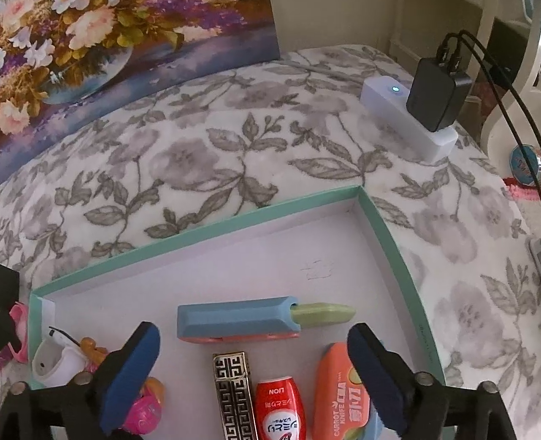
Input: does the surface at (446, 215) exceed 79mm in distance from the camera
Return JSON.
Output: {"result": true}
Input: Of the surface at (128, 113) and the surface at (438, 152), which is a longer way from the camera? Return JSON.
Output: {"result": "surface at (128, 113)"}
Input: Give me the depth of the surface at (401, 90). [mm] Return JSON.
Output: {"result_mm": 243}
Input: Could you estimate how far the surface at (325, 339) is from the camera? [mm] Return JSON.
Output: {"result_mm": 152}
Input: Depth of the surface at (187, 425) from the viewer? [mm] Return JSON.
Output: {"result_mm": 125}
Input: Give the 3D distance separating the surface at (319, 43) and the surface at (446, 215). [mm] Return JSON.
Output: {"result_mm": 366}
